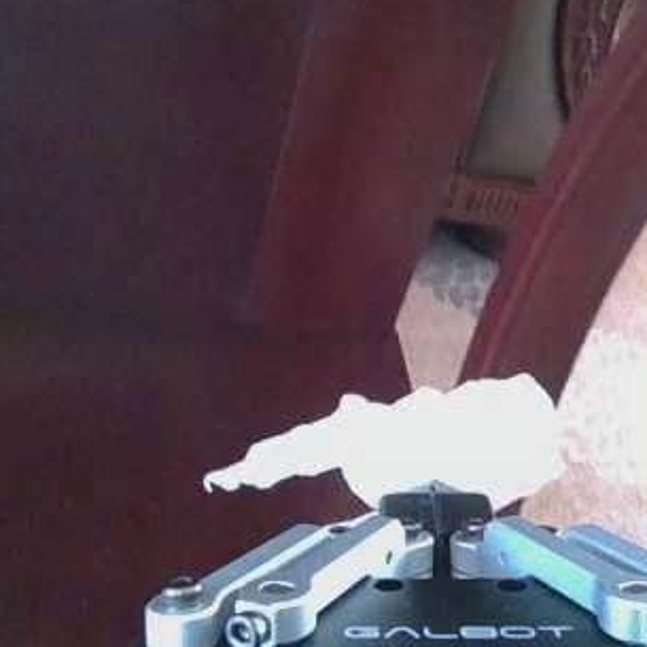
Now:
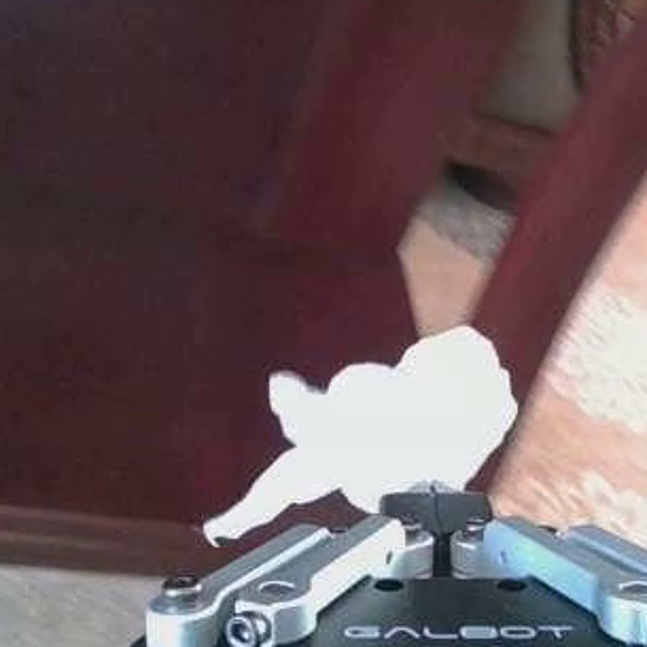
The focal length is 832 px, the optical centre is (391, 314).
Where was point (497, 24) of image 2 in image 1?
[468, 91]
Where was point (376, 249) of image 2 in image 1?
[368, 326]
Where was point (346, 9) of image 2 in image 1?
[310, 92]
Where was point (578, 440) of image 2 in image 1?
[596, 509]
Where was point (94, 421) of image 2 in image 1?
[69, 547]
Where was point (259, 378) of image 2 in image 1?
hidden
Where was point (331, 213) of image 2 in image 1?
[318, 294]
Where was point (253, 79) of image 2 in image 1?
[222, 170]
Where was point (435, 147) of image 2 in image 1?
[418, 219]
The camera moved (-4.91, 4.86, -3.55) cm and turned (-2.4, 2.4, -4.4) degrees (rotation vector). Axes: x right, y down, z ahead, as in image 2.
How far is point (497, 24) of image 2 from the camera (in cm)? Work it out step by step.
Match in image 1: (468, 91)
Lens distortion: small
Corrected for the turn = (468, 91) rotated by (2.4, -2.4, 4.4) degrees = (452, 59)
Shift in x = 452 - 497 = -45 px
Pixels from centre = 452 - 391 = 61 px
Depth = (focal length × move right - pixels from centre × move ahead) / shift = (832 × (-4.91) - 61 × (-3.55)) / (-45) = (-4085.12 - (-216.55)) / (-45) = -3868.57 / (-45) = 86.0 cm
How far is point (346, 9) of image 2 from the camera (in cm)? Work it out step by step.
Match in image 1: (310, 92)
Lens distortion: small
Corrected for the turn = (310, 92) rotated by (2.4, -2.4, 4.4) degrees = (292, 46)
Shift in x = 292 - 346 = -54 px
Pixels from centre = 292 - 391 = -99 px
Depth = (focal length × move right - pixels from centre × move ahead) / shift = (832 × (-4.91) - (-99) × (-3.55)) / (-54) = (-4085.12 - 351.45) / (-54) = -4436.57 / (-54) = 82.2 cm
